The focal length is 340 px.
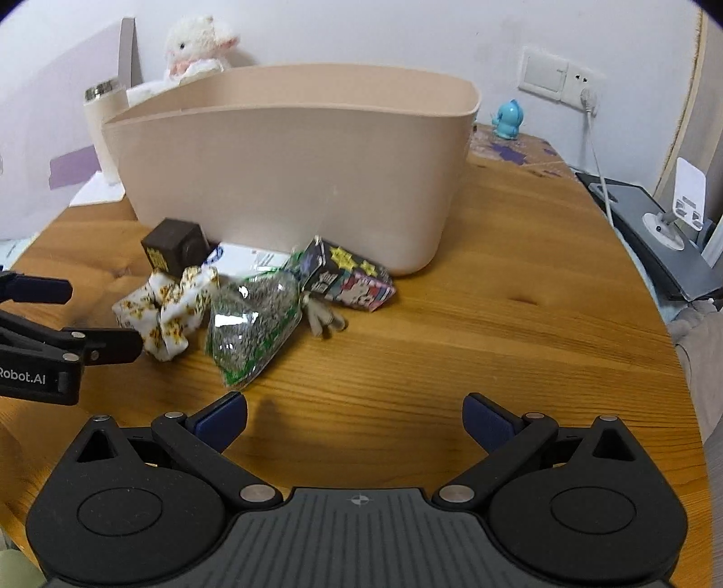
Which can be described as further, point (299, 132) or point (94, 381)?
point (94, 381)

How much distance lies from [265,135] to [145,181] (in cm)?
13.1

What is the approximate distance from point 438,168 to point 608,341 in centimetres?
18.2

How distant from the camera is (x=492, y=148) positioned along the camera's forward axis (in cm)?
43.5

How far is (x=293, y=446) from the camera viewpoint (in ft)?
0.526

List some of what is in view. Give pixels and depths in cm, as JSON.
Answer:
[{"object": "beige bin", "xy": [294, 153], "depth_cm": 16.5}, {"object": "floral scrunchie", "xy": [169, 311], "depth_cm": 17.9}, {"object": "dark cube box", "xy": [174, 246], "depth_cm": 21.2}, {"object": "white card packet", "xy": [248, 260], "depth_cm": 22.7}, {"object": "blue figurine", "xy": [508, 120], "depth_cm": 45.3}, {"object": "small black patterned box", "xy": [345, 278], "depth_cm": 18.8}]

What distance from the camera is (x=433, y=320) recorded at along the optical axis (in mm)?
215

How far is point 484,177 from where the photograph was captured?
1.175 feet

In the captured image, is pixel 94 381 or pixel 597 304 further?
pixel 597 304

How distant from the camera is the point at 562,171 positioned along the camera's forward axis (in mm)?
412

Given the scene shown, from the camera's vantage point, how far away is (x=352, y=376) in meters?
0.188

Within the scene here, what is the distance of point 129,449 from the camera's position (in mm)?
63

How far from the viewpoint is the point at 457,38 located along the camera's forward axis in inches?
16.44

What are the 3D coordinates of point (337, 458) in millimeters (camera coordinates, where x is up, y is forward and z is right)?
(-68, 157, -11)

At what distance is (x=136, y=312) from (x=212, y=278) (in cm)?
5.5

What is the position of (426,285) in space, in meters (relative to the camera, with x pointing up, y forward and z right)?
(0.024, 0.235, 0.046)

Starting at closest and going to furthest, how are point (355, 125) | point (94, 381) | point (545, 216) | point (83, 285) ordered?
point (355, 125) < point (94, 381) < point (83, 285) < point (545, 216)

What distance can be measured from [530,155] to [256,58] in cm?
52.6
